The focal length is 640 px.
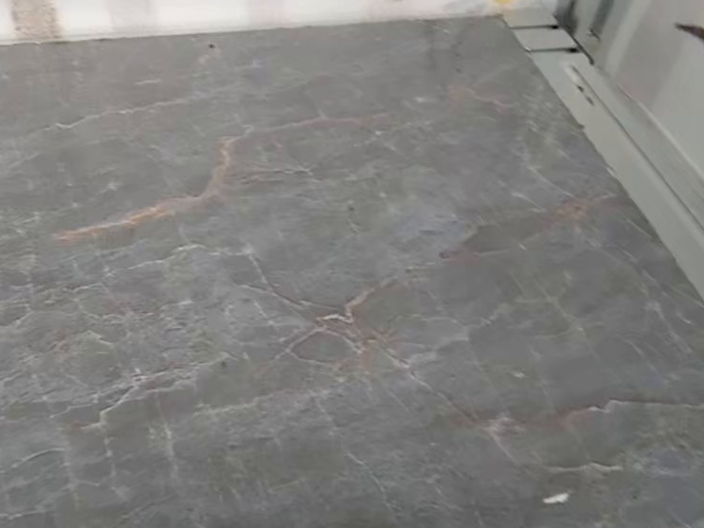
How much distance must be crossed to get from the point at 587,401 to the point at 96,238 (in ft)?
0.682

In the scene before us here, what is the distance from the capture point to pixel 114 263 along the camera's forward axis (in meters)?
0.269

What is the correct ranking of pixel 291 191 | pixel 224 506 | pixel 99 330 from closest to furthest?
pixel 224 506, pixel 99 330, pixel 291 191

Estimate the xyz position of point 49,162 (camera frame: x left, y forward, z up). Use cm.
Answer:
(15.6, 30.9, 5.0)

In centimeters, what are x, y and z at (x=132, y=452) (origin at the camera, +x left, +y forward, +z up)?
(7.7, 21.2, -6.2)

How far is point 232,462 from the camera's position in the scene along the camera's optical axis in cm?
21.7

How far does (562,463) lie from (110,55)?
0.321m

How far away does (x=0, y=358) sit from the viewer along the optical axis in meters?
0.227

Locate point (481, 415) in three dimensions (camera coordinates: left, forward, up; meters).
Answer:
(-0.043, 0.247, -0.052)

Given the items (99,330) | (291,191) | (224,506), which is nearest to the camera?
(224,506)

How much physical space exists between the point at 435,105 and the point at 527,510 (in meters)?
0.221

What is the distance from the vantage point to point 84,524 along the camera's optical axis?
19.2 cm

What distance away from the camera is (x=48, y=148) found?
315mm

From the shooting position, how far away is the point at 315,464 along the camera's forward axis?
222 millimetres

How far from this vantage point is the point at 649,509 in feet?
0.765

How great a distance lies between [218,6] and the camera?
1.484 feet

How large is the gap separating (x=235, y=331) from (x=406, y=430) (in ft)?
0.242

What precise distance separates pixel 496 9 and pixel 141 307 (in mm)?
367

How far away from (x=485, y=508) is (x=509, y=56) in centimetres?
28.1

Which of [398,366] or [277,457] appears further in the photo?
[398,366]

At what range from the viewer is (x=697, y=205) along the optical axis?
1.345 feet

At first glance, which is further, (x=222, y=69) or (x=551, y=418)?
(x=222, y=69)
